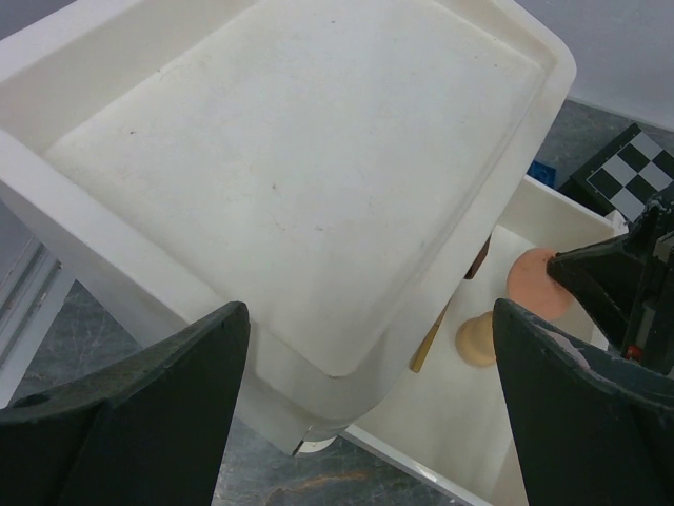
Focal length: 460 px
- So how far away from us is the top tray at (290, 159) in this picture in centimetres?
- approx. 22.0 centimeters
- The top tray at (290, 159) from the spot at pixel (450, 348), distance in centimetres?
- approx. 21.0 centimeters
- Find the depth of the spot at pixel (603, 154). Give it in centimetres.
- approx. 53.5 centimeters
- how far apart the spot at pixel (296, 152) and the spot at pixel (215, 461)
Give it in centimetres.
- approx. 14.6 centimeters
